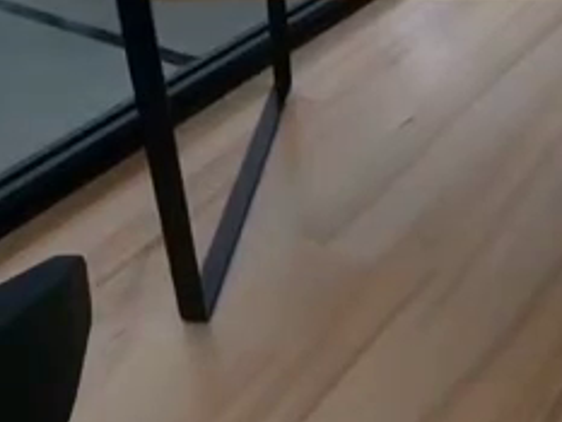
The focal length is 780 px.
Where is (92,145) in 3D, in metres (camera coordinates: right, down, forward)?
(-0.097, -0.034, 0.404)

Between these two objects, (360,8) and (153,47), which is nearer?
(153,47)

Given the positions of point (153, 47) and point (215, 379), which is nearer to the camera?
point (153, 47)

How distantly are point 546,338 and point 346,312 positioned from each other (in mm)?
76

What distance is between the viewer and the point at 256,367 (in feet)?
0.962

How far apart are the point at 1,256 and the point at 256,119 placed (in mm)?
155

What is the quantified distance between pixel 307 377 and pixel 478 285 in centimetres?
8.2

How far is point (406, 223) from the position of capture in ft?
1.158

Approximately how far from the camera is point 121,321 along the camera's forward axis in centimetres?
32.1

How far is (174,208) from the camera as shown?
11.13 inches

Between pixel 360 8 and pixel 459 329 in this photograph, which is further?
pixel 360 8

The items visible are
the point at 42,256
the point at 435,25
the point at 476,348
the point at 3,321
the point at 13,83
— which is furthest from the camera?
the point at 13,83

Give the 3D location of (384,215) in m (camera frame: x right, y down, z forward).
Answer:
(0.048, 0.002, 0.359)

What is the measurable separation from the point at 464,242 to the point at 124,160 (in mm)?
185

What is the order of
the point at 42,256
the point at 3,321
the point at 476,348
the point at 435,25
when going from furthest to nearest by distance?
the point at 435,25 > the point at 42,256 > the point at 476,348 > the point at 3,321

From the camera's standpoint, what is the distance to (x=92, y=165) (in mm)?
404

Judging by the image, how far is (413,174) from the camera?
382mm

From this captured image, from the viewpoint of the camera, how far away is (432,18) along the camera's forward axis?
1.734 feet

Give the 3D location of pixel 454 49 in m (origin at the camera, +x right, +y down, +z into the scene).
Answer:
(0.110, -0.103, 0.488)

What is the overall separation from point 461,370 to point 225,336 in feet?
0.298

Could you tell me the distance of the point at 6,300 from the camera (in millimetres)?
89

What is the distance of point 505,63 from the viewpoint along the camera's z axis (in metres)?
0.467

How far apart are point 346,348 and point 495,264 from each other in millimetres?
77
